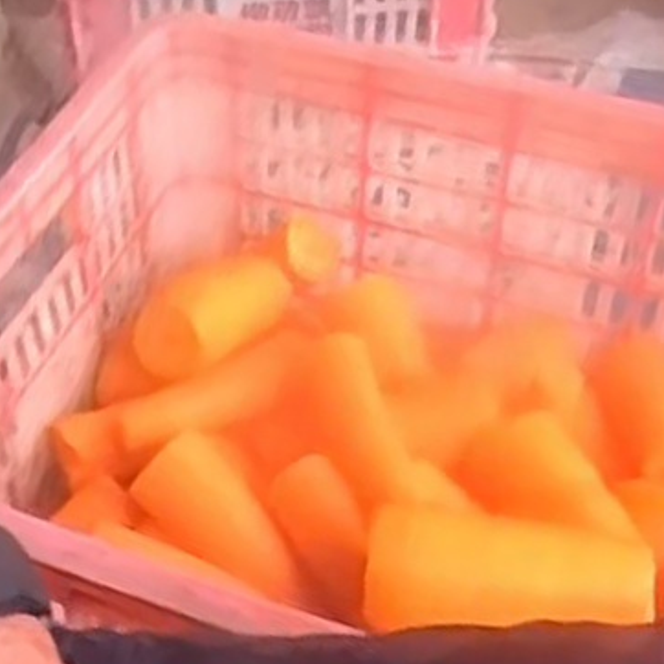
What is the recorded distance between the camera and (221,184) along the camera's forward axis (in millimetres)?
829

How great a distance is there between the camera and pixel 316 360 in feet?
2.363

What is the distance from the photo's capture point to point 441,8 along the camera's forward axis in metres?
1.036

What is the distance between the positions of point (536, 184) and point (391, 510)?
0.210 metres

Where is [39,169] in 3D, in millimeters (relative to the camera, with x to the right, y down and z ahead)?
(-147, -81, 674)

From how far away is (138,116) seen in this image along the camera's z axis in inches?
31.41

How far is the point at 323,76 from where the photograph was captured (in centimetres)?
75.0

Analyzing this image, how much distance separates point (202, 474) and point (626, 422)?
0.237 metres

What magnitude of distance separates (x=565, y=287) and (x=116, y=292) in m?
0.263

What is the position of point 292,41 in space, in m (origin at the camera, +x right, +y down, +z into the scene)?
(-0.022, -0.161, 0.746)

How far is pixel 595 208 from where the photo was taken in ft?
2.478

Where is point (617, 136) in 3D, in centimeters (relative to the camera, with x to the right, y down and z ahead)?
(14.7, -10.1, 71.0)

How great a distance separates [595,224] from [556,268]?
46 millimetres

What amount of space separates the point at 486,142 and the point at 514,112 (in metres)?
0.027

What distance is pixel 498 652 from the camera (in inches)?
13.17

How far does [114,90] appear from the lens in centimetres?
72.3

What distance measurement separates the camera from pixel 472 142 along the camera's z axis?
74.7cm
